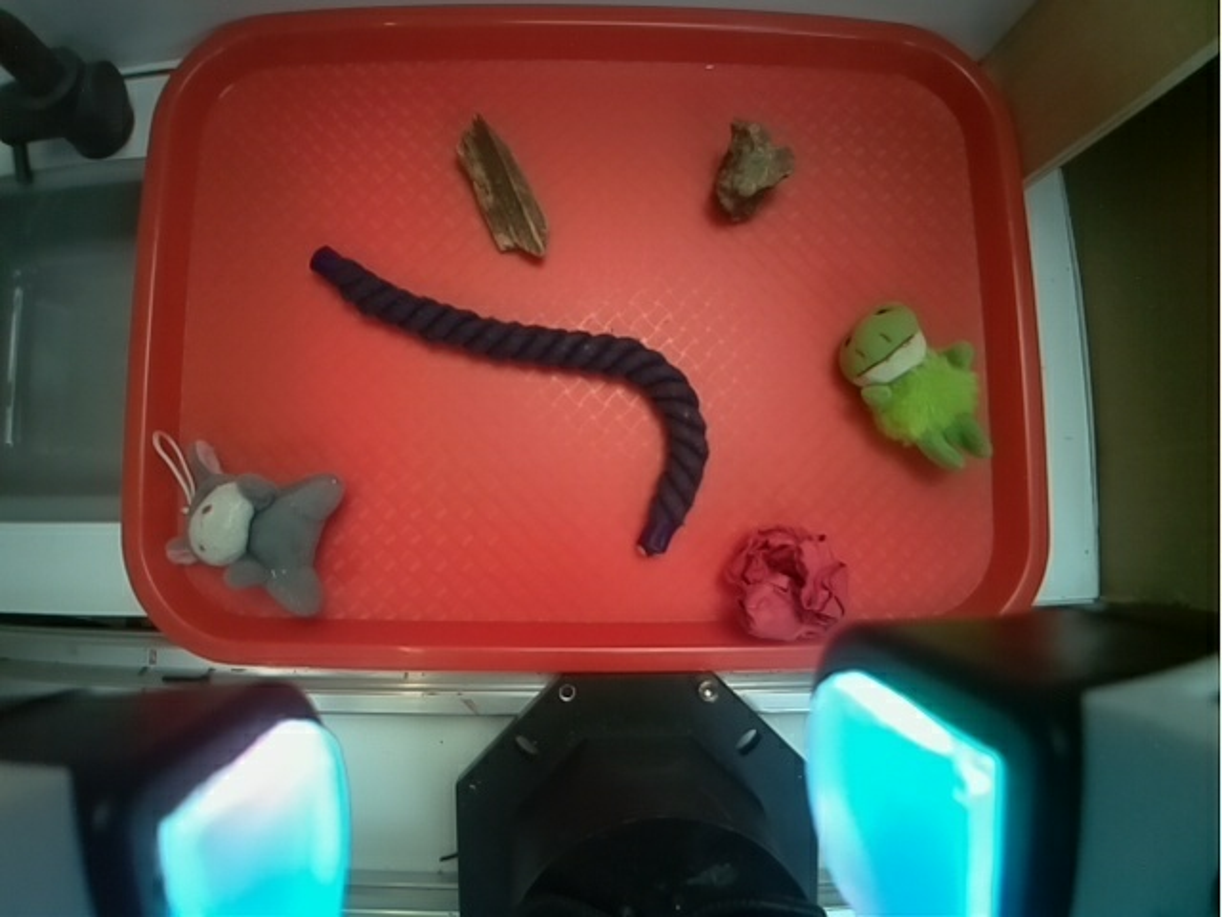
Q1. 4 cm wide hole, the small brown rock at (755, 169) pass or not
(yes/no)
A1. Yes.

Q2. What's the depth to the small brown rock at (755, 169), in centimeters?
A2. 26.5 cm.

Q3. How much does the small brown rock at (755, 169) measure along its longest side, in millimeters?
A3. 38 mm.

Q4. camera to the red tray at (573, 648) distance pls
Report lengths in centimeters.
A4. 26.0 cm.

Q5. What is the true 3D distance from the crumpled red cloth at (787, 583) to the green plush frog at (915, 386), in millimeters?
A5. 101 mm.

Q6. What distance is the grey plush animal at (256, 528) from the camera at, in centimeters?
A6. 25.5 cm.

